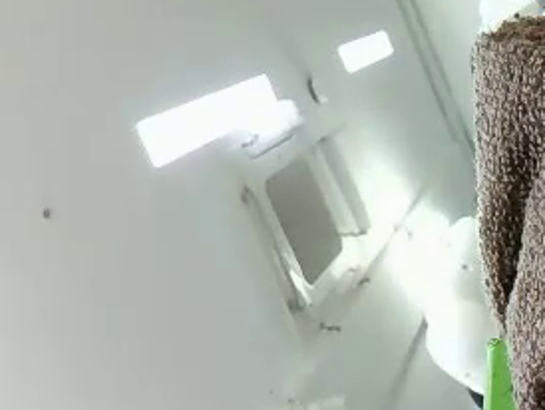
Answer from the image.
Looking at this photo, what's the depth of the spot at (x=152, y=357), in feet?
Answer: 7.2
Give the depth of the spot at (x=36, y=295) relative to the camera. Give it in feet.
Answer: 6.3
Find the distance between the spot at (x=540, y=88) and the camera. Give it in feet.
Answer: 0.4
